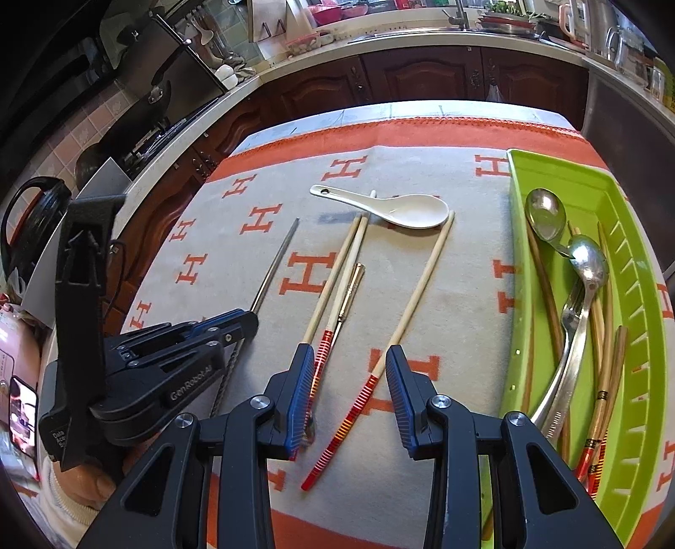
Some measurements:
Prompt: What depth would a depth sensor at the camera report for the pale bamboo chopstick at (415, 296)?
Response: 0.176 metres.

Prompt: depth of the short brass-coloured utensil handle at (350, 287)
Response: I'd estimate 0.194 metres.

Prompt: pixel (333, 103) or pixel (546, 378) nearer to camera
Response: Pixel (546, 378), by the look of it.

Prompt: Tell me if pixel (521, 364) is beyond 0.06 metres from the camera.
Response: yes

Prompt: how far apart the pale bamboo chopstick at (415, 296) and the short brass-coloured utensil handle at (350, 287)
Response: Somewhere around 0.049 metres.

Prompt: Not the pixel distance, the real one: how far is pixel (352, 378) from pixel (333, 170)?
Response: 0.238 metres or so.

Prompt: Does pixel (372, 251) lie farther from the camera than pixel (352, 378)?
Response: yes

